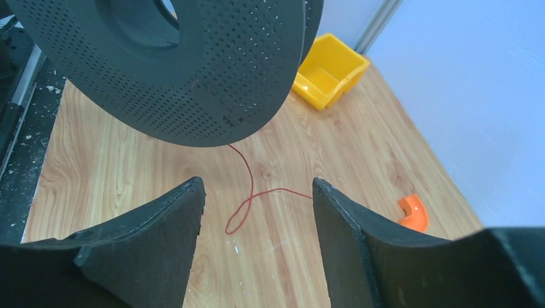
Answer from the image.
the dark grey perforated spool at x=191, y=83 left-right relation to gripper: Left
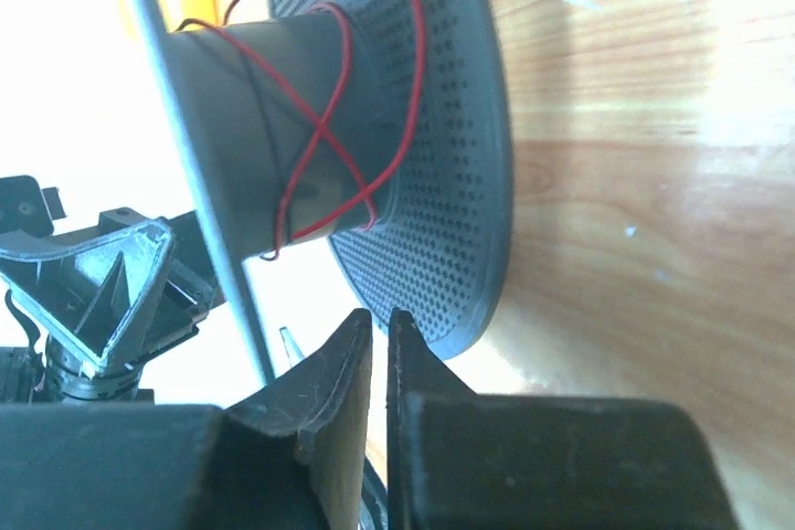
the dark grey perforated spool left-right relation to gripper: Right
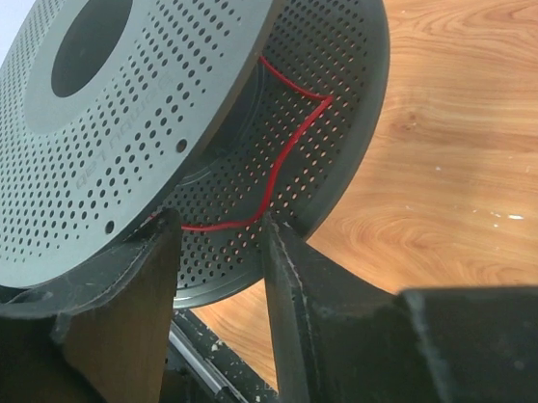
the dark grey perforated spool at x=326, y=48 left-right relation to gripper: Right
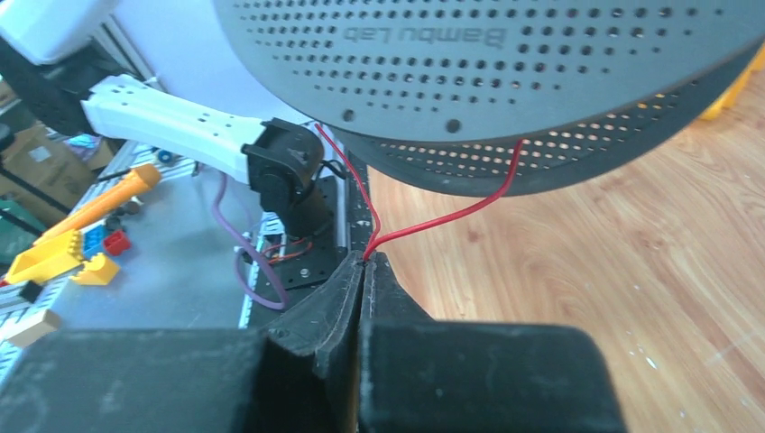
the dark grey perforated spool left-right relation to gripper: Right
